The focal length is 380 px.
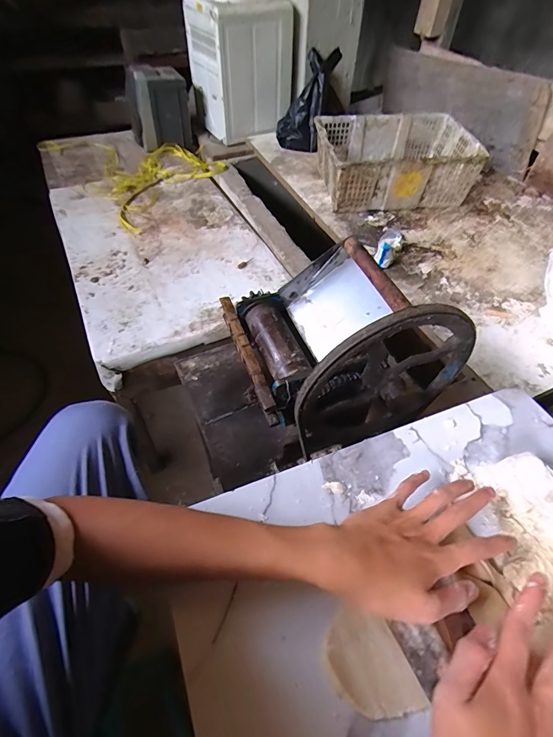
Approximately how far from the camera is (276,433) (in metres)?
0.726

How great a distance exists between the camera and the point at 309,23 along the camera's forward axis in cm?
141.4

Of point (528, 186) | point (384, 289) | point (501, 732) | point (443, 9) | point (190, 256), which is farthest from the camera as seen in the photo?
point (443, 9)

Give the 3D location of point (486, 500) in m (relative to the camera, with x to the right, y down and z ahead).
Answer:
(0.202, 0.127, 0.366)

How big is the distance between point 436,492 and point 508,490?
0.105 m

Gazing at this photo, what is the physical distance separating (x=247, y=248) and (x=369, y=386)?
2.510 feet

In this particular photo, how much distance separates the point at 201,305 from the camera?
0.971 m

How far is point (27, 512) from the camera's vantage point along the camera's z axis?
0.937 ft

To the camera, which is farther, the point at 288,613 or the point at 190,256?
the point at 190,256

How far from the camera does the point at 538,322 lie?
2.950ft

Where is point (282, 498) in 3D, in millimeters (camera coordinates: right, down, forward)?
(7, 141, 414)

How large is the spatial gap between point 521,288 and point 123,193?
1.292 m

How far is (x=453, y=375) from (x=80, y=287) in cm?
91.1

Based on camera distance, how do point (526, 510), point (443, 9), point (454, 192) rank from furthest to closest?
point (443, 9) > point (454, 192) > point (526, 510)

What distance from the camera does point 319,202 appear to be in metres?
1.259

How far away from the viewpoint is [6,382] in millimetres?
1509

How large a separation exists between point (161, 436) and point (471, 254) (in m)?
1.195

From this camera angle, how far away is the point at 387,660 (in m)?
0.320

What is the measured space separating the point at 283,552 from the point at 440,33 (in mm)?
2134

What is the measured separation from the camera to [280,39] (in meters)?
1.374

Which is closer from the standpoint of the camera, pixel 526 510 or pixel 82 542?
pixel 82 542

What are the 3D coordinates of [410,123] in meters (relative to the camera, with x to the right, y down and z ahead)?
(0.471, -0.862, 1.339)

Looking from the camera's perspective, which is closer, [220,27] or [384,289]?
[384,289]
